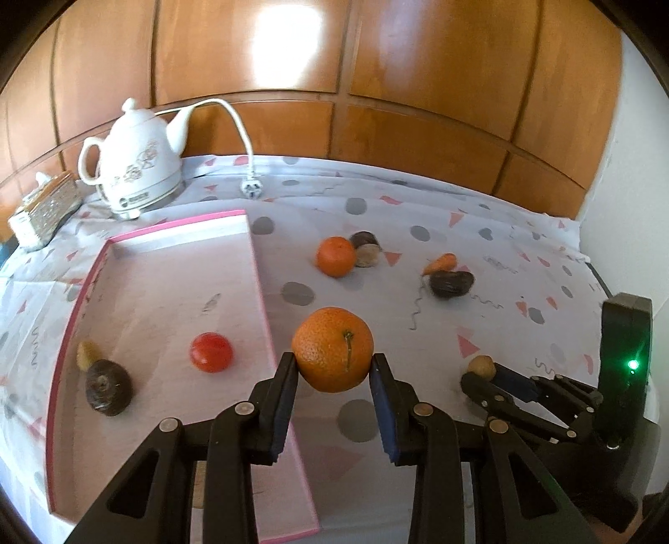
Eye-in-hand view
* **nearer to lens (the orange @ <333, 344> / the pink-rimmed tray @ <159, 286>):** orange
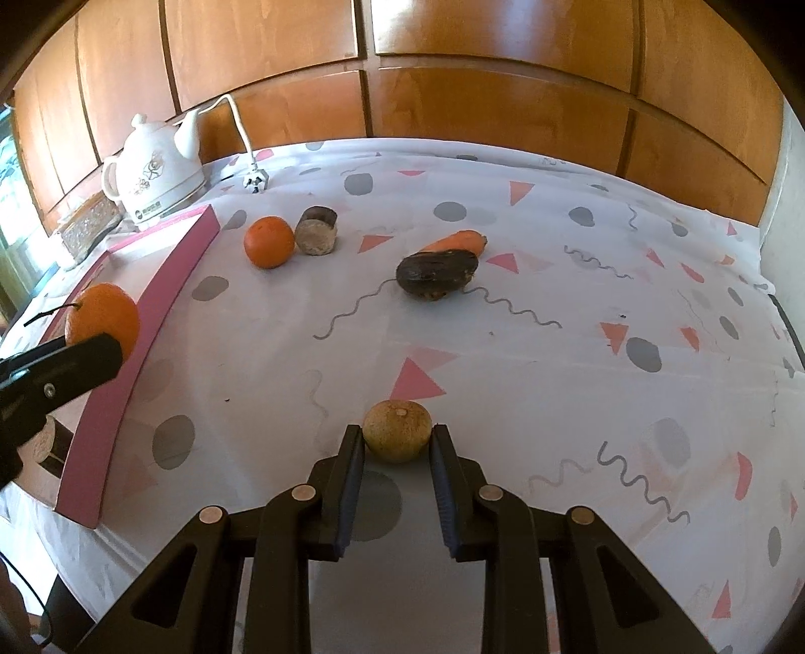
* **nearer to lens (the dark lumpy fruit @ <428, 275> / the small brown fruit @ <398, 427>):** small brown fruit
